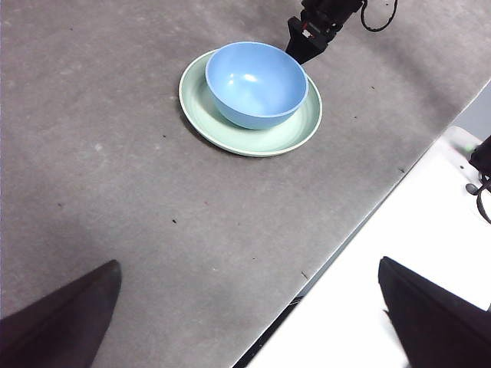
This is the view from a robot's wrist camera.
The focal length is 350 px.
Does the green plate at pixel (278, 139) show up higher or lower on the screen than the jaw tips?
higher
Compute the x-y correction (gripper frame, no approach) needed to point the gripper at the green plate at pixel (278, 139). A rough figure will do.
right: 4 cm and down: 4 cm
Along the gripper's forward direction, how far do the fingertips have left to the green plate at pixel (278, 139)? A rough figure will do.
36 cm
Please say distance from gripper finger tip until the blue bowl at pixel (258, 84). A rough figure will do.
43 cm
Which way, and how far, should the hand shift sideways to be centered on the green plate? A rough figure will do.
right: 4 cm
